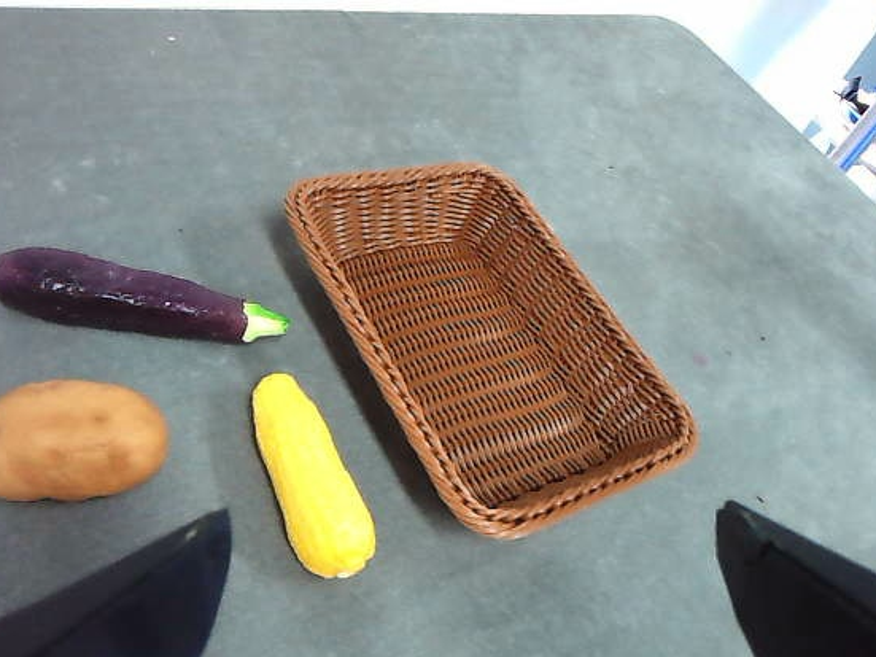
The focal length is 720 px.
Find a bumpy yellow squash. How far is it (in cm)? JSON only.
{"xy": [328, 520], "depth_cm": 38.7}
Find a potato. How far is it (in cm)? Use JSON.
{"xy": [59, 438], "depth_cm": 35.5}
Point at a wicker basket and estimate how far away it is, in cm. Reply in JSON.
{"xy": [533, 409], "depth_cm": 51.9}
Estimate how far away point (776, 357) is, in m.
0.663
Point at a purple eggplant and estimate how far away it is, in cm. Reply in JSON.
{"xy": [56, 285], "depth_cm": 42.9}
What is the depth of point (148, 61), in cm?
62.9
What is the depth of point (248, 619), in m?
0.383
